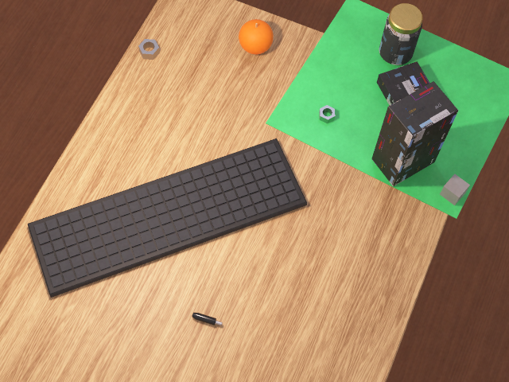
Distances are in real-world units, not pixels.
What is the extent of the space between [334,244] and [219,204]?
19.7 centimetres

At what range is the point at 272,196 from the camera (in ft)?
4.550

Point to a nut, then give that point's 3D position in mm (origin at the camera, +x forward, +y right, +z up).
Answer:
[327,118], at (1457, 125, 125)

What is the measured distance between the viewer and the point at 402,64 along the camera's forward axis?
1.517 metres

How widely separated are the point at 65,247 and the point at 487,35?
161.0cm

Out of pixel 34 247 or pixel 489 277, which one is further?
pixel 489 277

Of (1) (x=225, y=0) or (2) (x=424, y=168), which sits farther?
(1) (x=225, y=0)

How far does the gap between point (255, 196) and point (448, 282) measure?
0.938m

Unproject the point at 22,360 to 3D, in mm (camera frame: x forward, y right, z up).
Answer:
(1276, -349, -255)

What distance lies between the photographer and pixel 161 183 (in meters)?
1.392

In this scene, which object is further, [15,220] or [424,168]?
[15,220]

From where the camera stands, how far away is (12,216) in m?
2.205

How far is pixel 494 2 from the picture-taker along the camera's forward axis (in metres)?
2.548

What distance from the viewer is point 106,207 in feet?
4.499

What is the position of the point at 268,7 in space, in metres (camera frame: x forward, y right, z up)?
(2.520, 0.041, 0.545)

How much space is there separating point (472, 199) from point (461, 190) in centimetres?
90.9

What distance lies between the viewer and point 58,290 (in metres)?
1.311

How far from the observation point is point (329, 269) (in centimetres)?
135.2
